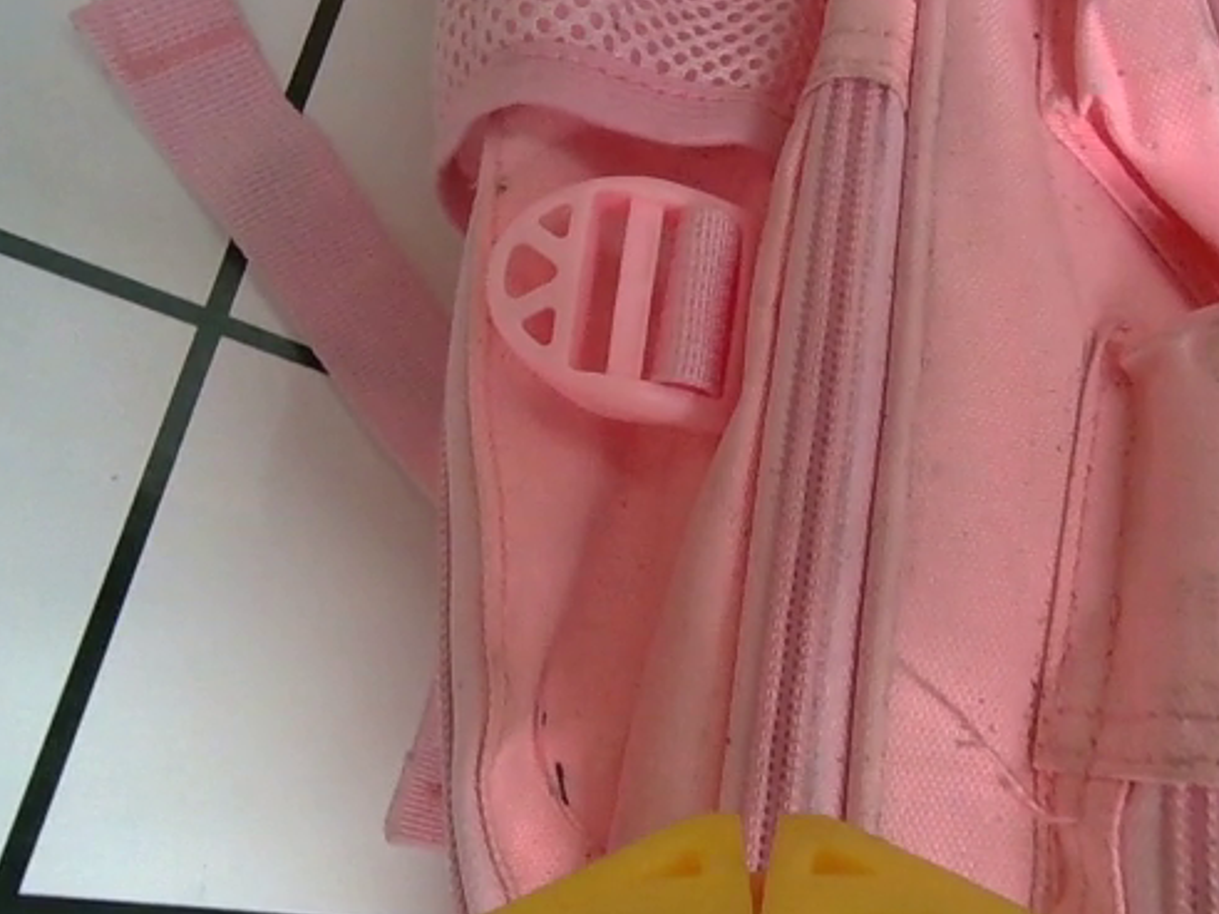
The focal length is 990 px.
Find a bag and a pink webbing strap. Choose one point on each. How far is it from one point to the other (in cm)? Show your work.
Bag: pixel (944, 440), depth ≈ 12.2 cm
Pink webbing strap: pixel (172, 38), depth ≈ 17.5 cm
Difference across the image ≈ 14.9 cm
Depth difference = 17.5 - 12.2 = 5.3 cm
Distance = √(difference across the image² + depth difference²) = √(14.9² + 5.3²) = 15.8 cm
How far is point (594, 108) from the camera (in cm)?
13.5
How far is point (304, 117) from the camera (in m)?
0.19
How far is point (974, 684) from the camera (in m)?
0.12
